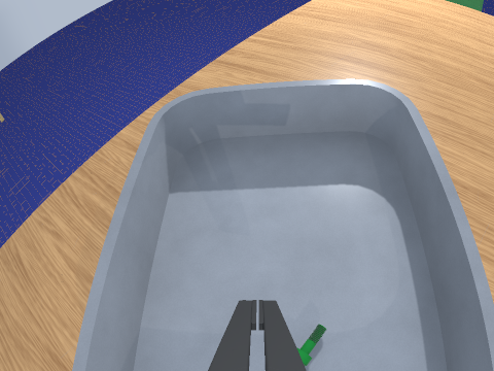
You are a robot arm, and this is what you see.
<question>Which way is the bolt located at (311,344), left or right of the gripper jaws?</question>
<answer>For the bolt located at (311,344), it's right.</answer>
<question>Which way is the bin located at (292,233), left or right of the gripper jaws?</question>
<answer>For the bin located at (292,233), it's right.</answer>
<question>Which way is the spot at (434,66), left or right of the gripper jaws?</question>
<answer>For the spot at (434,66), it's right.</answer>
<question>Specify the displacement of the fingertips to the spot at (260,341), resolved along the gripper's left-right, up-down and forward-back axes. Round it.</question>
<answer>That's 0 cm right, 3 cm down and 1 cm forward.</answer>
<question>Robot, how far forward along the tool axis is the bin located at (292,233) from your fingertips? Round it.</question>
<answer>5 cm in the pointing direction.</answer>
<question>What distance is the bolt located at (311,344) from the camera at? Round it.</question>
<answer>15 cm or so.</answer>
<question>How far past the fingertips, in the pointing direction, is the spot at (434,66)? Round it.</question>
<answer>18 cm forward.</answer>
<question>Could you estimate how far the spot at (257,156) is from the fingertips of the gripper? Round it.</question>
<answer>13 cm from the fingertips.</answer>
